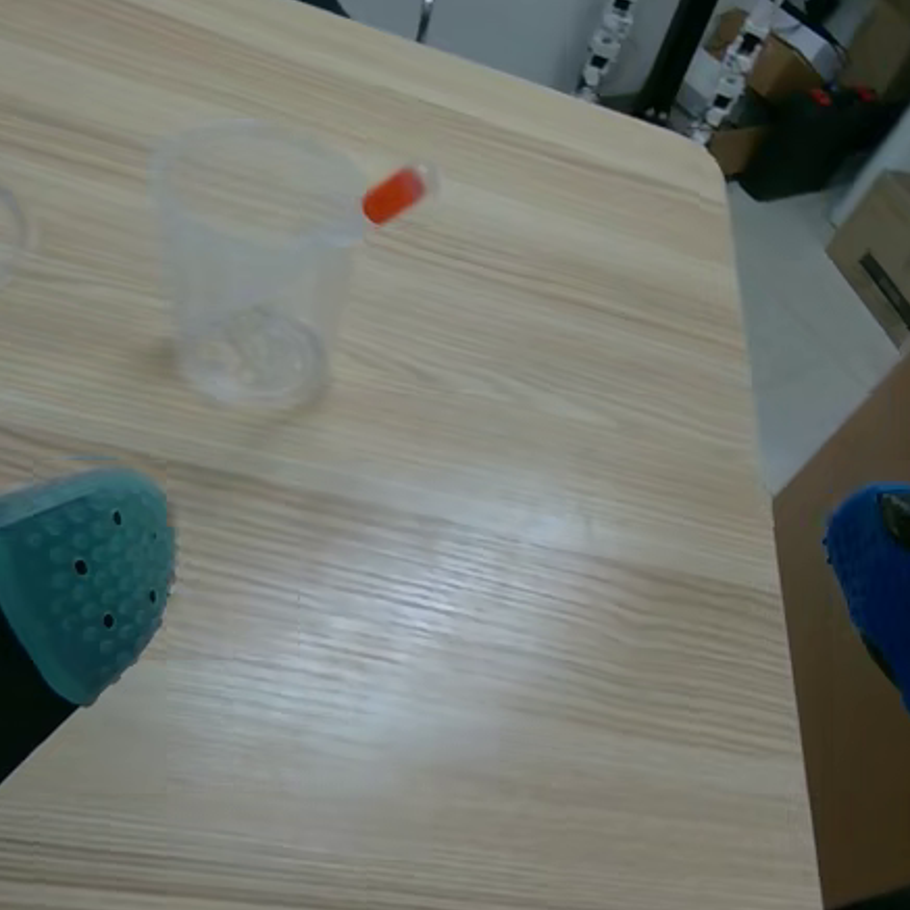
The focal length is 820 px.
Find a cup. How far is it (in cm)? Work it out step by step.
Position in the image: (263, 221)
Edge pixels: (254, 121), (269, 404)
Size in pixels = sqrt((269 - 254)**2 + (404 - 121)**2) = 283 px
True size ~ 11.1 cm
Distance from the camera = focal length * true size / size in pixels = 820 * 11.1 / 283 = 32.2 cm
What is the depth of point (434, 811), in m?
0.282
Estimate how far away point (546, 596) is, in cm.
34.7
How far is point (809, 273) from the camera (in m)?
2.008
